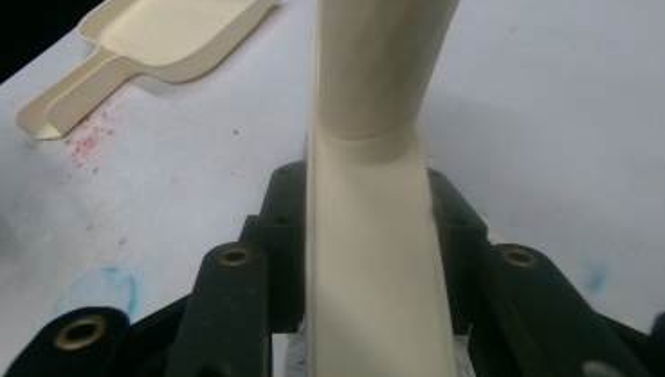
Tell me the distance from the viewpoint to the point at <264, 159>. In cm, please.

20.6cm

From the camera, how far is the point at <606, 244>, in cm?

13.9cm

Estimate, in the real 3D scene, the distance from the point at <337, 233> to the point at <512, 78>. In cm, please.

15.3cm

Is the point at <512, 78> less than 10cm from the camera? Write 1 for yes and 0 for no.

0

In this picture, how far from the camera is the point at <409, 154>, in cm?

9.5cm

